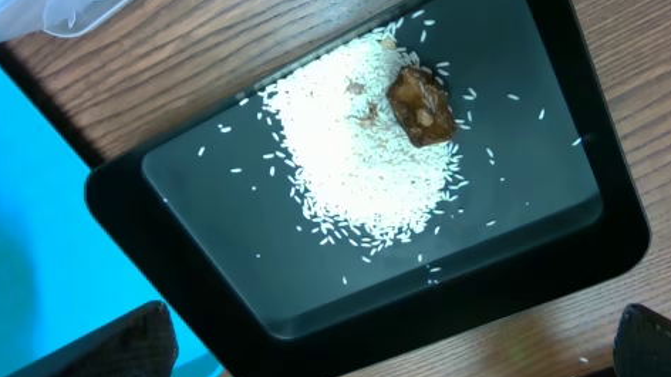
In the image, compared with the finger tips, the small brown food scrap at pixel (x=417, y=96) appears higher.
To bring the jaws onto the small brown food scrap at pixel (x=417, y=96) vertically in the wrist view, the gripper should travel 0.001 m up.
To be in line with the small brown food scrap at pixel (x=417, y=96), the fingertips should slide 0.012 m right.
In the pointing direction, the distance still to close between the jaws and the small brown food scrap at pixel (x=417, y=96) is 0.161 m.
